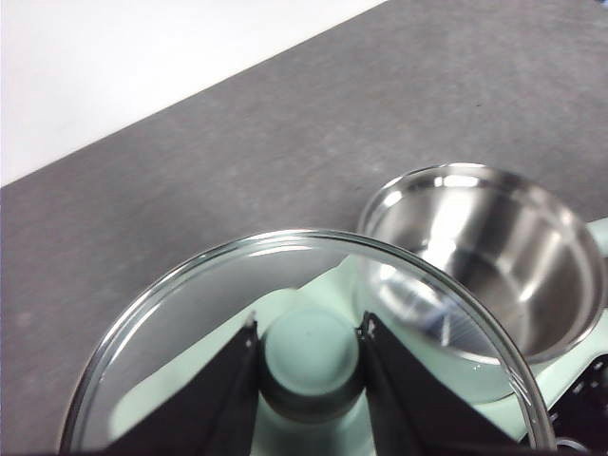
- If I'm looking through this camera, how far away is the point at (48, 128) in centimetres? No need to be exact. Digits only.
= 52
- What's the camera's distance to the mint knob near (312, 353) in centimetres? No need to be exact. Digits only.
= 11
- Is the point at (180, 247) set back farther from the camera than the point at (79, 426)? Return a boolean.
= true
- which is nearer, the point at (53, 83) or the point at (397, 307)
= point at (397, 307)
- If I drew a straight line from the point at (48, 128) to the mint knob near (312, 353), how long would it be in centimetres? No need to be exact. Digits only.
= 53
